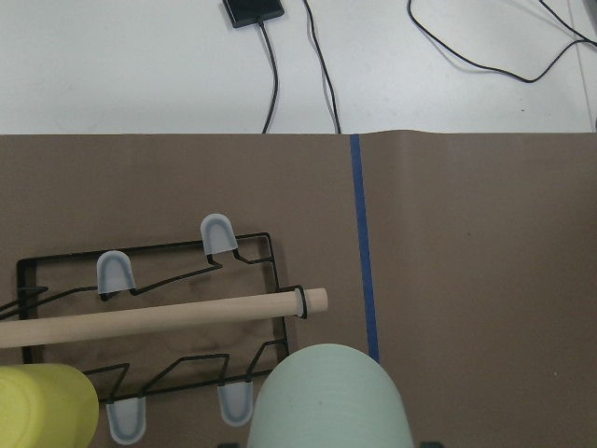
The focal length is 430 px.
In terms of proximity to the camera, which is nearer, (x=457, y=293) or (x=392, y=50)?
(x=457, y=293)

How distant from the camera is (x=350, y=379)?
0.17 metres

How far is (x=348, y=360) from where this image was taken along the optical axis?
17.8 centimetres

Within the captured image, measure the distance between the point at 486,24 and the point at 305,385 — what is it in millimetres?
661

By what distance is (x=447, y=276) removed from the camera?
0.46 meters

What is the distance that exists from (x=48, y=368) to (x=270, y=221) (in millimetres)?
228

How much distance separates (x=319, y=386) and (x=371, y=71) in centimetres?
52.8

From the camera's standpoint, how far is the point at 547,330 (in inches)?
18.32

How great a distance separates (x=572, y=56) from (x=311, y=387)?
72.2cm

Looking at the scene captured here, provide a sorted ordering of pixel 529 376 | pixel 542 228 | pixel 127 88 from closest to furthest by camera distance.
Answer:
pixel 529 376, pixel 542 228, pixel 127 88

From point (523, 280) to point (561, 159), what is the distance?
0.501 feet

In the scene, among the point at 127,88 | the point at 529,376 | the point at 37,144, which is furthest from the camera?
the point at 127,88

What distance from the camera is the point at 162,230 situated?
0.42 m

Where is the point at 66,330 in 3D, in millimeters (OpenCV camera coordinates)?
(-122, 55, 228)

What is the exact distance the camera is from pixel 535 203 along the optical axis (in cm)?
48.8

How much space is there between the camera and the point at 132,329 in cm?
23.4

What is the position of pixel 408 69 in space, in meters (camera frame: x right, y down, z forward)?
(0.154, -0.220, 0.610)

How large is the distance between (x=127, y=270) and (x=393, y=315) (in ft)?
0.91

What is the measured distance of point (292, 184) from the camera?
0.45m

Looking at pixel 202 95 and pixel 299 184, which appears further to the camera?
pixel 202 95

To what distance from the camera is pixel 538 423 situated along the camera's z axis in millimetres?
447

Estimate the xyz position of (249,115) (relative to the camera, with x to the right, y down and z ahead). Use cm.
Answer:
(-6.3, -14.3, 56.1)

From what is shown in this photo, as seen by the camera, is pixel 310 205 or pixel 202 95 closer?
pixel 310 205
